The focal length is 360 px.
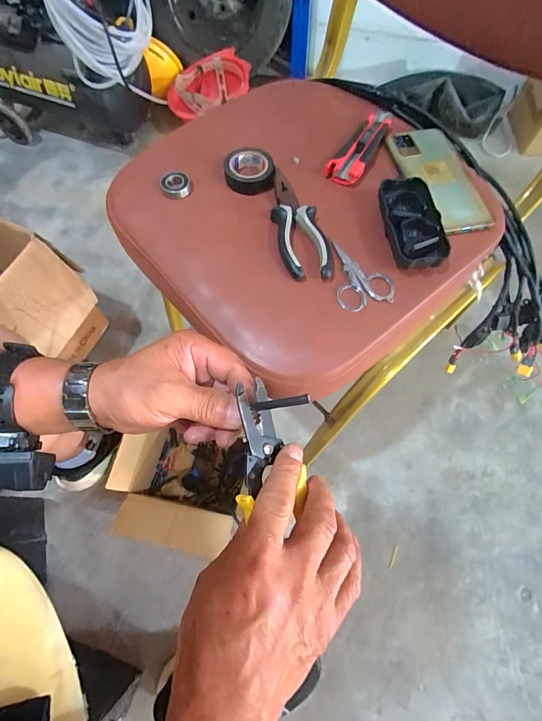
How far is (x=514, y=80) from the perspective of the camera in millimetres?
1022

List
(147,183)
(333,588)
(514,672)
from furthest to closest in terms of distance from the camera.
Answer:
(514,672) → (147,183) → (333,588)

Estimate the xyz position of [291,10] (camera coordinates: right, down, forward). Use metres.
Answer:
(0.058, -0.985, 1.030)

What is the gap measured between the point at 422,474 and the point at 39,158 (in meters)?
1.346

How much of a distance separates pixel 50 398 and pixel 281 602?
205 mm

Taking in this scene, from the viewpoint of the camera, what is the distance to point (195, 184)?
0.420 meters

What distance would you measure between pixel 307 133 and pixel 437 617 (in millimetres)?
800

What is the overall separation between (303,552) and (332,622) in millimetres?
45

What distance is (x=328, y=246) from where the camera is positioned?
0.373 metres

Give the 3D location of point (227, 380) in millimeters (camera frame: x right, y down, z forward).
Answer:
(-33, 15, 268)

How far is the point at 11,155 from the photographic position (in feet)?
3.499

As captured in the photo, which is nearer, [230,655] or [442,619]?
[230,655]

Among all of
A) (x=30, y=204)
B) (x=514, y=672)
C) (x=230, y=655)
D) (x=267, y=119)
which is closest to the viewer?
(x=230, y=655)

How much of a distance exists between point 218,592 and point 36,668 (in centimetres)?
37.6

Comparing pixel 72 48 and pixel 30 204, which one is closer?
pixel 72 48

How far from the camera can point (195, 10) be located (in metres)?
1.093

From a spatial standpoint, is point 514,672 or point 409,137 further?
point 514,672

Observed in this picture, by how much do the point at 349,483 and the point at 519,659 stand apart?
0.377 m

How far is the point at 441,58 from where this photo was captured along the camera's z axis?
102.5 centimetres

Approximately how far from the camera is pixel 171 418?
0.250 meters

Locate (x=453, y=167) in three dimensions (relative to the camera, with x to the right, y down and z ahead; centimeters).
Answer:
(20.8, -22.0, 41.6)

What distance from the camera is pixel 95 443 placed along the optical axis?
642 millimetres

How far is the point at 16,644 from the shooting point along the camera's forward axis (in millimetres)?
397
